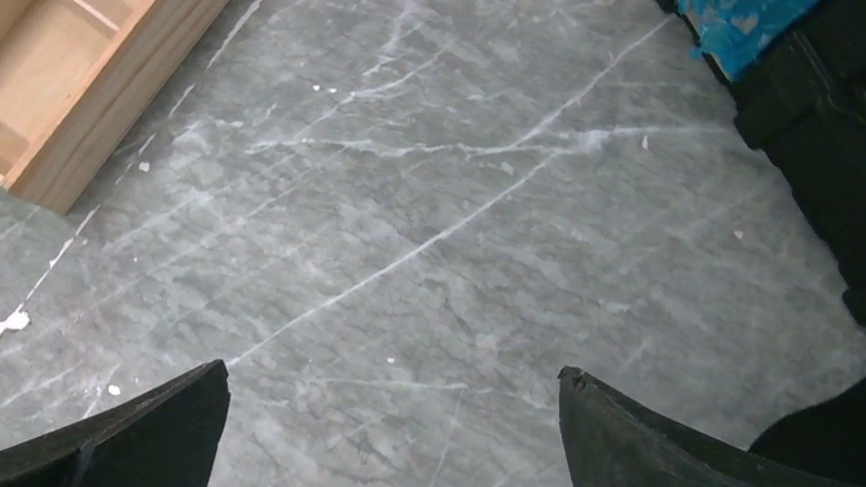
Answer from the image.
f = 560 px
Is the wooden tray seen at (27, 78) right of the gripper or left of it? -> left
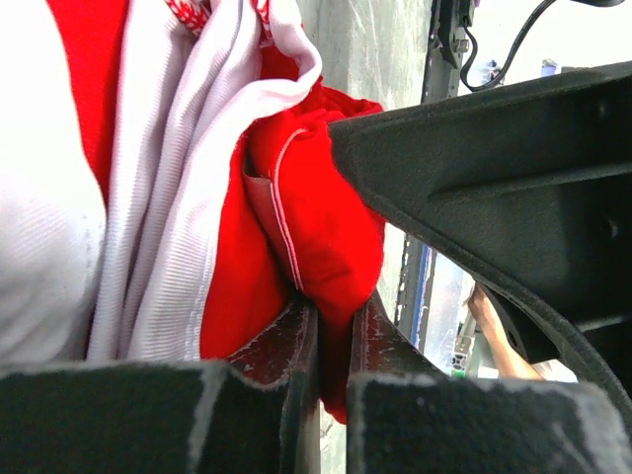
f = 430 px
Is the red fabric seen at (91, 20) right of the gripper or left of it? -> left
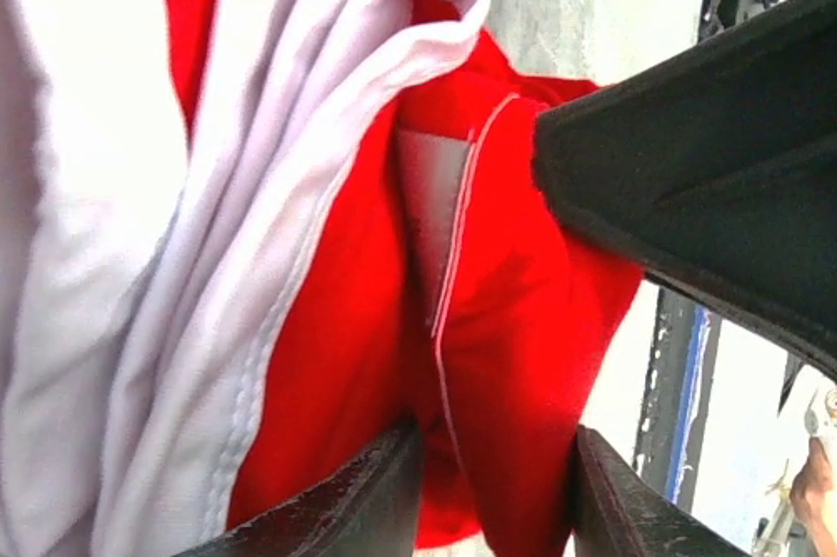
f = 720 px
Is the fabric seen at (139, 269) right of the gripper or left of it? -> left
